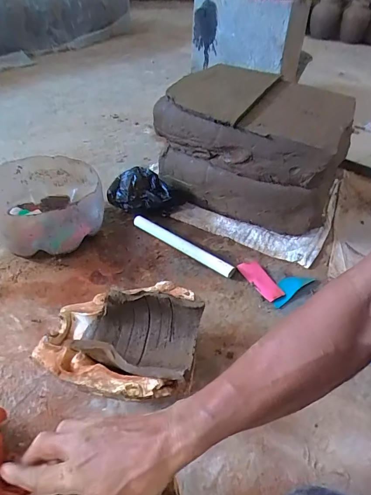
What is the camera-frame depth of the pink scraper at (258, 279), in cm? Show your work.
Edges: (243, 262), (276, 299)
Actual span across the view ≈ 10.3 cm
Span in pixels = √((276 − 243)² + (299 − 262)²) = 50 px
Focal length ≈ 350 px
Depth = focal length × actual span ÷ span in pixels = 350 × 10.3 ÷ 50 = 72.1 cm
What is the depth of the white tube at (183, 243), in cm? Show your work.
Edges: (134, 218), (233, 274)
Actual span across the view ≈ 25.1 cm
Span in pixels = √((233 − 134)² + (274 − 218)²) = 114 px
Depth = focal length × actual span ÷ span in pixels = 350 × 25.1 ÷ 114 = 77.1 cm
